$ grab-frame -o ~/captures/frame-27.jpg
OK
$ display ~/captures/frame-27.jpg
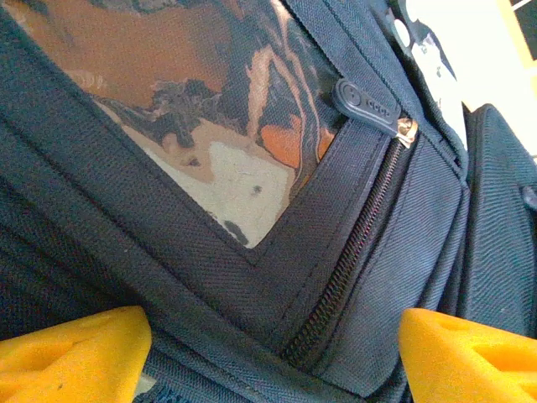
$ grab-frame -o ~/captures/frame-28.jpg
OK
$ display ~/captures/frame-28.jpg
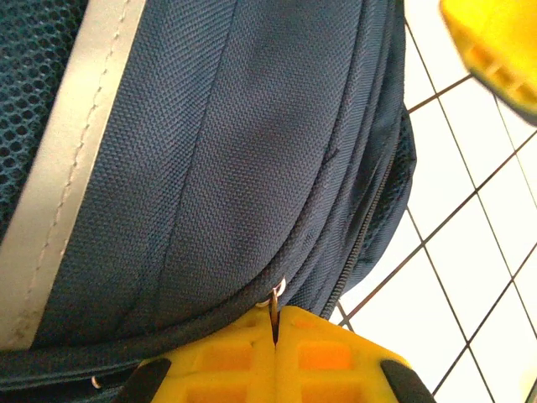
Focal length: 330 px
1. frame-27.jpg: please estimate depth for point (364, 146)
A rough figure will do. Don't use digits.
one hundred forty-nine millimetres
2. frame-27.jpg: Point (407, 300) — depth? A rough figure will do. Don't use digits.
one hundred forty-one millimetres
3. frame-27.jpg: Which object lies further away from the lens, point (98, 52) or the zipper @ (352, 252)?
the zipper @ (352, 252)
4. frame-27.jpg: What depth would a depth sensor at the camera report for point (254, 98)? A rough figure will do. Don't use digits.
one hundred twenty-three millimetres
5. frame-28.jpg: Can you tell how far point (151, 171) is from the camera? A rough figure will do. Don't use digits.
seventy-five millimetres
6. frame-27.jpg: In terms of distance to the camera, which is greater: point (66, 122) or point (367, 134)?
point (367, 134)
